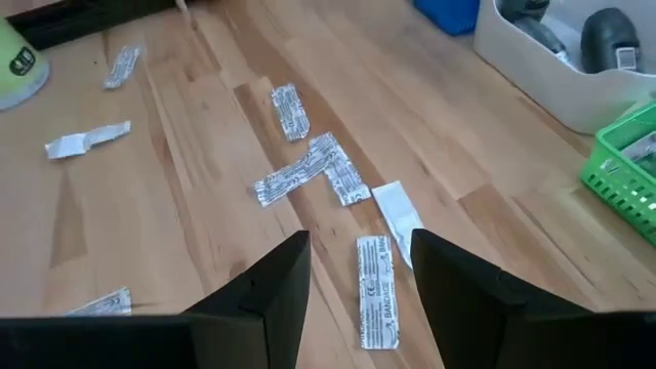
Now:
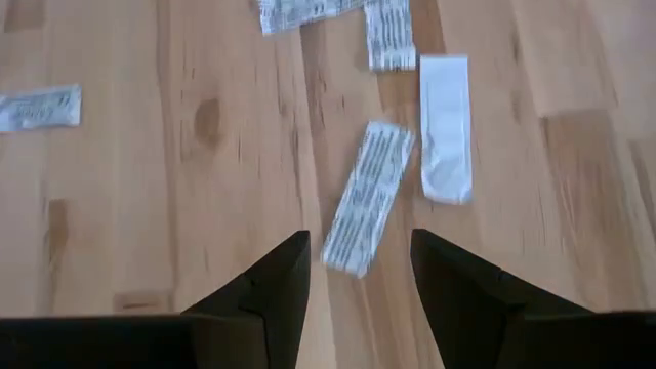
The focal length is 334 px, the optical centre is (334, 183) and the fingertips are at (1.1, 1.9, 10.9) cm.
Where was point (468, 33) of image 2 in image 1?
[394, 167]
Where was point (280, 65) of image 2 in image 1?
[281, 222]
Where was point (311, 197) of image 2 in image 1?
[337, 306]
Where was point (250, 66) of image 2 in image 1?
[260, 229]
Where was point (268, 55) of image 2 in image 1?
[270, 219]
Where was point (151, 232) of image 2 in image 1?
out of view
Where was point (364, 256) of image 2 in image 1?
[393, 332]
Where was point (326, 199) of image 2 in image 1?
[348, 300]
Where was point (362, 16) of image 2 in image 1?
[325, 176]
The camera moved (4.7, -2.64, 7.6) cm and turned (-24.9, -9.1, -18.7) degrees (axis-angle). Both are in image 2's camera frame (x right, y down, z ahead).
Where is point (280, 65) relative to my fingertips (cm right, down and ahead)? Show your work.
Match in image 1: (281, 222)
Lens distortion: small
Without the rotation = (281, 222) rotated by (24.9, 9.1, 18.7) degrees = (348, 64)
Disparity in x = 348 - 280 = 68 px
Pixels from centre = 348 - 334 = 14 px
Depth = (focal length * move right - pixels from centre * move ahead) / disparity = (334 * 4.7 - 14 * 7.6) / 68 = (1569.8 - 106.4) / 68 = 1463.4 / 68 = 21.5 cm
Right of the camera = (x - centre x) * depth / focal length = (280 - 334) * 21.5 / 334 = -3.5 cm
Down from the camera = (y - centre y) * depth / focal length = (65 - 183) * 21.5 / 334 = -7.6 cm
Offset = (right, down, depth) - fingertips = (-3.5, -7.6, 21.5) - (1.1, 1.9, 10.9) = (-4.6, -9.5, 10.6) cm
Between the fingers? no
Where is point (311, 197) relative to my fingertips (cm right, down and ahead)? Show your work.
Match in image 1: (337, 306)
Lens distortion: small
Without the rotation = (337, 306) rotated by (24.9, 9.1, 18.7) degrees = (374, 161)
Disparity in x = 374 - 311 = 63 px
Pixels from centre = 374 - 334 = 40 px
Depth = (focal length * move right - pixels from centre * move ahead) / disparity = (334 * 4.7 - 40 * 7.6) / 63 = (1569.8 - 304) / 63 = 1265.8 / 63 = 20.1 cm
Right of the camera = (x - centre x) * depth / focal length = (311 - 334) * 20.1 / 334 = -1.4 cm
Down from the camera = (y - centre y) * depth / focal length = (197 - 183) * 20.1 / 334 = 0.8 cm
Offset = (right, down, depth) - fingertips = (-1.4, 0.8, 20.1) - (1.1, 1.9, 10.9) = (-2.5, -1.1, 9.2) cm
Between the fingers? no
